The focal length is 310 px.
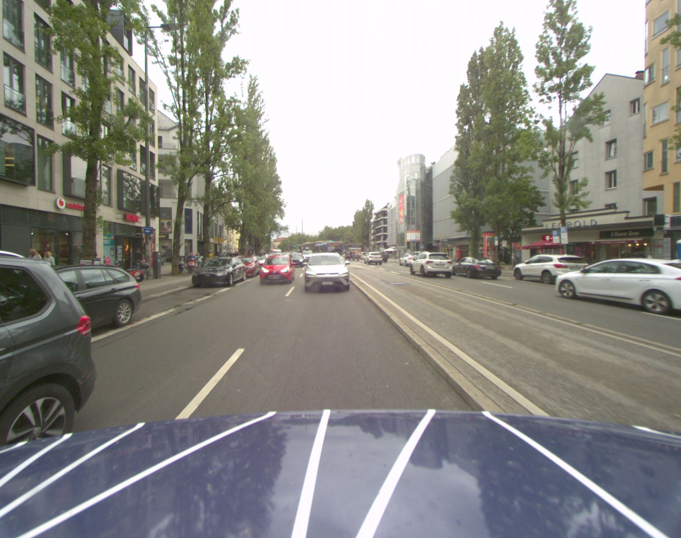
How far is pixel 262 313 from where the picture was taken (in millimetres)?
8727

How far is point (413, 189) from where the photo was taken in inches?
2679

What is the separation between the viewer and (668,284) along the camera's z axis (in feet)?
26.7

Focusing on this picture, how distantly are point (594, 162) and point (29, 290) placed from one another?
4534 centimetres

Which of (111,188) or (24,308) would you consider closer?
(24,308)

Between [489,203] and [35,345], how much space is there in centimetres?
3505

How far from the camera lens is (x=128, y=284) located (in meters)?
7.24

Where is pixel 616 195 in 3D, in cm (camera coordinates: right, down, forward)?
(2787, -748, 3250)

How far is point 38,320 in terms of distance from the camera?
2328 mm

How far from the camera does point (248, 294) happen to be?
12977mm

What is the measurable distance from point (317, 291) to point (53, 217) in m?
17.6

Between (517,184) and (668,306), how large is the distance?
2470 cm

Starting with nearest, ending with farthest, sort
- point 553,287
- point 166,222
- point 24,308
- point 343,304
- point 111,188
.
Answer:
point 24,308 → point 343,304 → point 553,287 → point 111,188 → point 166,222

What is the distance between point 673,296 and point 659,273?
2.94ft

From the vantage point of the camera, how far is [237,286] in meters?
16.0

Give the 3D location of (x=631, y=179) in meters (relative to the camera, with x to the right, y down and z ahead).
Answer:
(28.15, -8.74, 31.12)

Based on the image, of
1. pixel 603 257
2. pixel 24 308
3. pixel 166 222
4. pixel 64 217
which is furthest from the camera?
pixel 166 222

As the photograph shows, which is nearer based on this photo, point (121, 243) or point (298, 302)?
point (298, 302)

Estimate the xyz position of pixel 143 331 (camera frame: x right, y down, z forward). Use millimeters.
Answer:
(-4492, 1410, 6901)

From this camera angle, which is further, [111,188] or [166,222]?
[166,222]

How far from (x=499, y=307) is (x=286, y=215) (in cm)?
7134

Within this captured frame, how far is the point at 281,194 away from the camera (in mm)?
77429

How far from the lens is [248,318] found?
26.5 ft
